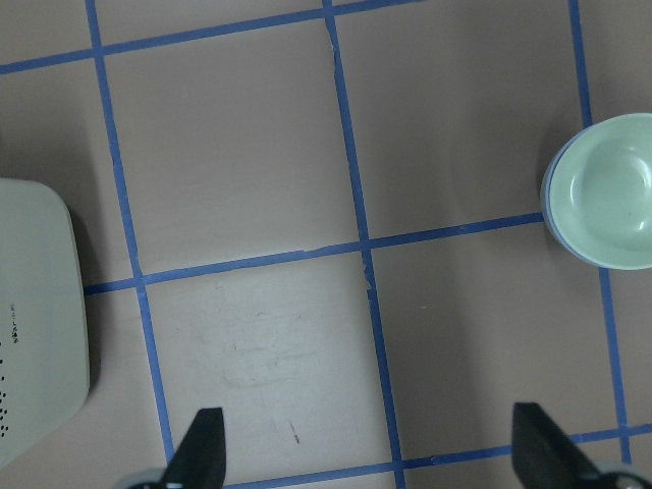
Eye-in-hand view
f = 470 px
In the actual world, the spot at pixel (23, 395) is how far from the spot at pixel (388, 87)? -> About 43.6 cm apart.
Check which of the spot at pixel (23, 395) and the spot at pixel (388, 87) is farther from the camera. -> My answer is the spot at pixel (388, 87).
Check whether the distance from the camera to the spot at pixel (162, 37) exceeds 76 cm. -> no
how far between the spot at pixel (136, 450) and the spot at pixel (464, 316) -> Somewhere around 38.1 cm.
